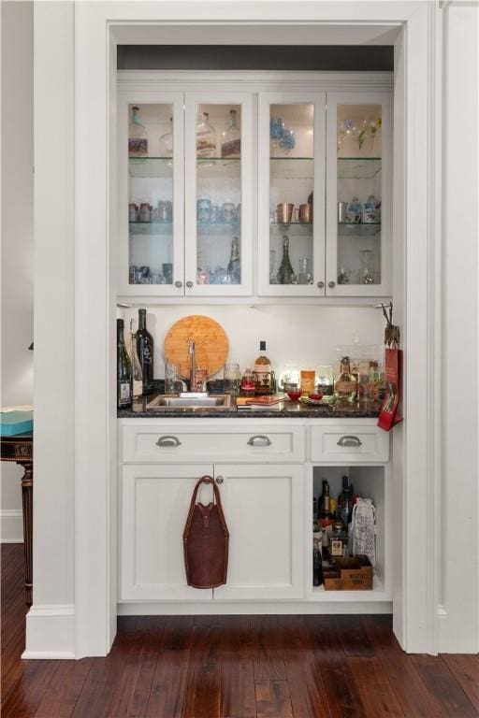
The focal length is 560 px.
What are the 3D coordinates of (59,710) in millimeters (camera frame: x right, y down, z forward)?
(-583, 1141, 1809)

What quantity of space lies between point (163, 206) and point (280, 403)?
1103 mm

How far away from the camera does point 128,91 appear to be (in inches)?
103

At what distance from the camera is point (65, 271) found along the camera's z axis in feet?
7.01

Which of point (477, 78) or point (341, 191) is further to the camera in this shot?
point (341, 191)

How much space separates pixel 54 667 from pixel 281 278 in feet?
6.17

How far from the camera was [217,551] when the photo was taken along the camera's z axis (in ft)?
7.48

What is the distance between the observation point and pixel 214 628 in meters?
2.33

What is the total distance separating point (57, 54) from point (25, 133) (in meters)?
1.20

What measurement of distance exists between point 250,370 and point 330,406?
2.00 ft

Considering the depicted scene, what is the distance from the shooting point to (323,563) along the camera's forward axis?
2551 millimetres

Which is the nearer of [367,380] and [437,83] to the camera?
[437,83]

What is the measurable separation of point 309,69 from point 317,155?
0.47 m

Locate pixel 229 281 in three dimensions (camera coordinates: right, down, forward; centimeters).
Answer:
(-5, -37, 270)

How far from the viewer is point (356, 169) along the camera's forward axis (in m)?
2.68

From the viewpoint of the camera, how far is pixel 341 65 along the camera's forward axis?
2771mm

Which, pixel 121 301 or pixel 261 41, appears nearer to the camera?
pixel 261 41

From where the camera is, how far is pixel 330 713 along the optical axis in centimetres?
179

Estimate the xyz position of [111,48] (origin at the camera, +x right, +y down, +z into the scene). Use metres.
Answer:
(-0.51, -1.23, 2.21)

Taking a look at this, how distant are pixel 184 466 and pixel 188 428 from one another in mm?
161

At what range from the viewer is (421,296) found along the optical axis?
2.17 meters
